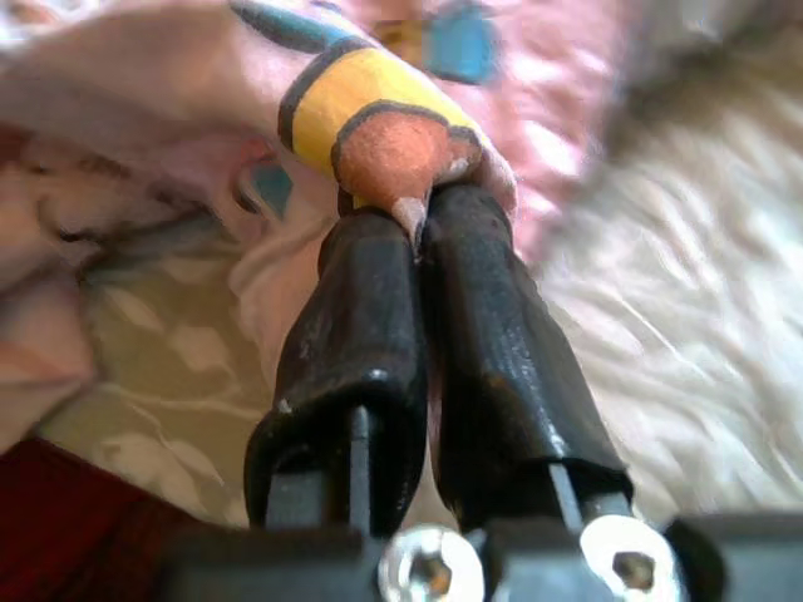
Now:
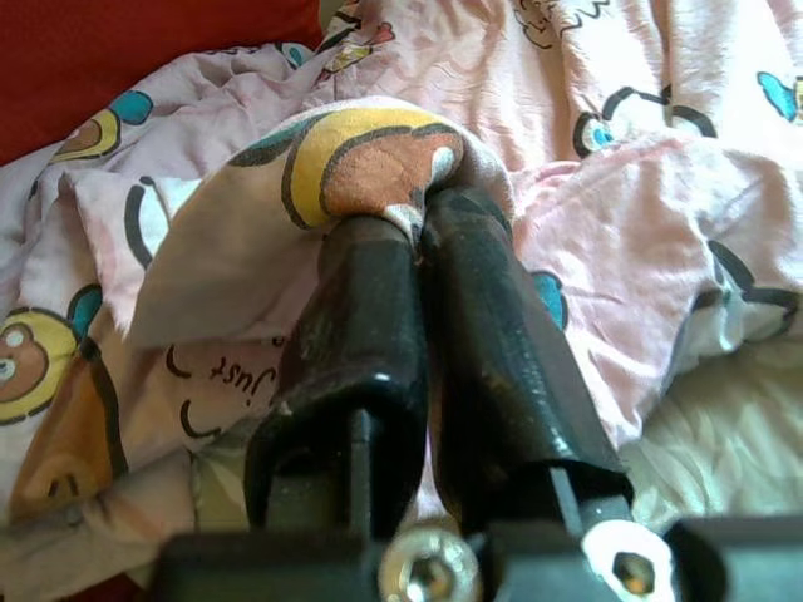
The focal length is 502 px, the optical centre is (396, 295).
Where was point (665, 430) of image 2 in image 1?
[622, 152]
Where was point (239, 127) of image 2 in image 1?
out of view
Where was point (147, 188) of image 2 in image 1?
out of view
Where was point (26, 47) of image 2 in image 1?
out of view
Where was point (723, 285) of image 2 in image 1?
out of view
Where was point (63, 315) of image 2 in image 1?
out of view
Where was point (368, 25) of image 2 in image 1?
out of view
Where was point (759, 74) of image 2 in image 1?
out of view
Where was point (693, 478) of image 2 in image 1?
[662, 196]
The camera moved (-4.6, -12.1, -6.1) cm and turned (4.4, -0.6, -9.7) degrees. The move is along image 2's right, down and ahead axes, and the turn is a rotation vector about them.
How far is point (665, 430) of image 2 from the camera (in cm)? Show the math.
In image 1: (622, 152)
Lens distortion: small
Corrected for the turn = (622, 152) rotated by (-4.4, 0.6, 9.7) degrees = (642, 232)
Shift in y = 232 - 430 = -198 px
Pixels from centre = 232 - 295 = -63 px
Depth = (focal length * move down - pixels from centre * move ahead) / shift = (502 * (-12.1) - (-63) * (-6.1)) / (-198) = (-6074.2 - 384.3) / (-198) = -6458.5 / (-198) = 32.6 cm
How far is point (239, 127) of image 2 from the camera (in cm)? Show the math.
In image 1: out of view, so can't triangulate
Depth ~ 47.6 cm
